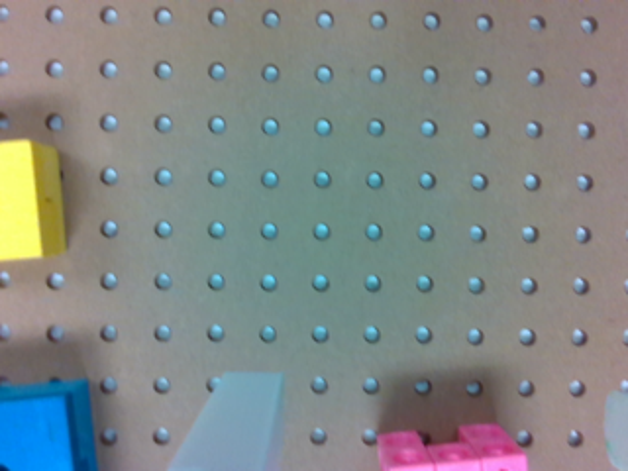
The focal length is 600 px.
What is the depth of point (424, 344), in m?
0.28
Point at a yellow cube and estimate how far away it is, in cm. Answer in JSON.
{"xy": [32, 199], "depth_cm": 24.8}
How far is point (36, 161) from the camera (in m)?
0.25
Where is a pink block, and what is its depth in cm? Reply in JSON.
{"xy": [403, 452], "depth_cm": 26.3}
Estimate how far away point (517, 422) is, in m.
0.29
